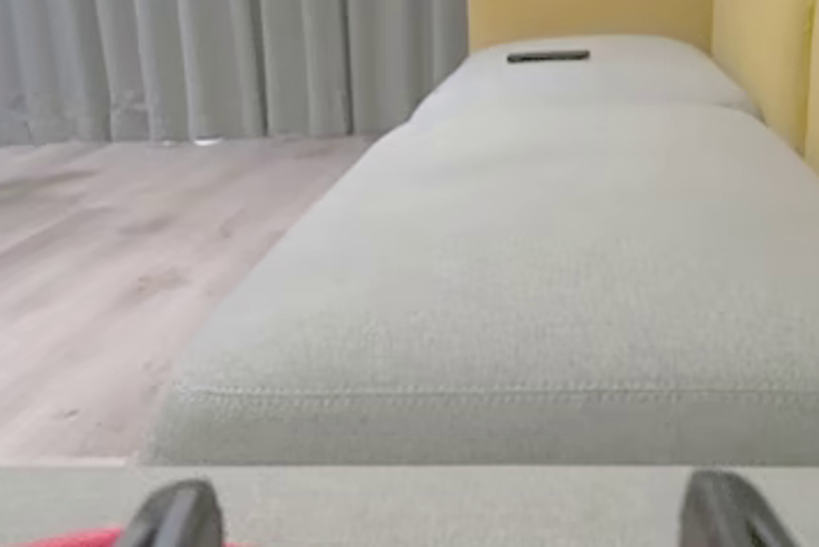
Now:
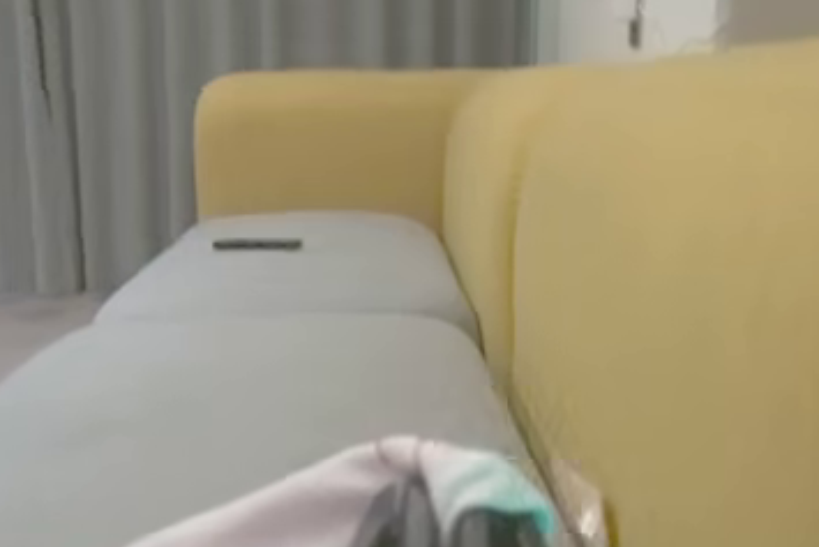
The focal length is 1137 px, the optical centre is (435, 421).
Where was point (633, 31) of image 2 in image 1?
out of view
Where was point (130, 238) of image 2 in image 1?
[395, 81]
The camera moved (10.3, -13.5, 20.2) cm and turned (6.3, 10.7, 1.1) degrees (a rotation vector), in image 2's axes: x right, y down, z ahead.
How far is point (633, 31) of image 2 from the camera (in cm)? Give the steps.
In image 1: out of view, so can't triangulate
Depth by eye ≈ 218.0 cm
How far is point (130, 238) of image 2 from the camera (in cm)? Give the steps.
In image 1: (395, 81)
Lens distortion: small
Corrected for the turn = (395, 81) rotated by (-6.3, -10.7, -1.1) degrees = (177, 210)
Disparity in x = 177 - 130 = 47 px
Pixels from centre = 177 - 435 = -258 px
Depth = (focal length · move right - pixels from centre · move ahead) / disparity = (1137 · 10.3 - (-258) · 20.2) / 47 = (11711.1 - (-5211.6)) / 47 = 16922.7 / 47 = 360.1 cm
